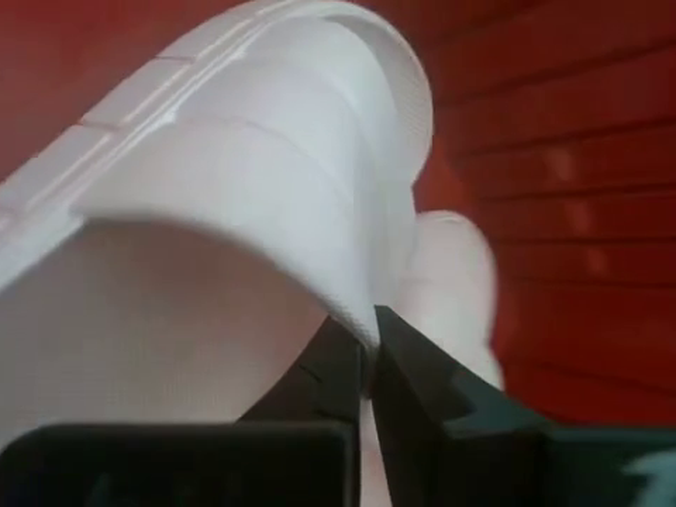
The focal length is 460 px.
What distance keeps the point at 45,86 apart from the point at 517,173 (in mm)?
219

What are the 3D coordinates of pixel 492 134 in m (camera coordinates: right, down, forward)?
(0.079, -0.062, 0.242)

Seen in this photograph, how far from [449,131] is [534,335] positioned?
147mm

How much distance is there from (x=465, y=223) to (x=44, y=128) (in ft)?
0.733

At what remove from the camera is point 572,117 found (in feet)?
0.702

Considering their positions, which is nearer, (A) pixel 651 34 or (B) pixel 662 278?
(A) pixel 651 34

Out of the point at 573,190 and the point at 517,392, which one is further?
the point at 517,392

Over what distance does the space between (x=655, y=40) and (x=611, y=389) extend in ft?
0.606

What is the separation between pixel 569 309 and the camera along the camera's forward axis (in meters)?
0.290

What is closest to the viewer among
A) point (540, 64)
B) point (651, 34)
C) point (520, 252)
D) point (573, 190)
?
point (651, 34)

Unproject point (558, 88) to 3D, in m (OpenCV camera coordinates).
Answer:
(0.097, -0.073, 0.208)

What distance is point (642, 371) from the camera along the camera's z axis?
26.0cm

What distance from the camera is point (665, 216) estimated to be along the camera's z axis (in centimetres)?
22.3

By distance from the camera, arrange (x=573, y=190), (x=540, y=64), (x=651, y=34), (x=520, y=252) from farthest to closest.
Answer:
(x=520, y=252) > (x=573, y=190) > (x=540, y=64) > (x=651, y=34)

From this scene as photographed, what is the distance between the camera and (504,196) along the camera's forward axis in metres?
0.265

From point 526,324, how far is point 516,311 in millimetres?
10

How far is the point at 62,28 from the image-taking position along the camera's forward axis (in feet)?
0.469

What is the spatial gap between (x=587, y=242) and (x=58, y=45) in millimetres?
260

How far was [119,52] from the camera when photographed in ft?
0.508

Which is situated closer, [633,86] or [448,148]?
[633,86]

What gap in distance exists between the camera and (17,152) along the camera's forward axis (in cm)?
13.6

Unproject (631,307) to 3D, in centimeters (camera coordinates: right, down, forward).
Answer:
(16.2, 3.0, 26.4)

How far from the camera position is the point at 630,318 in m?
0.266
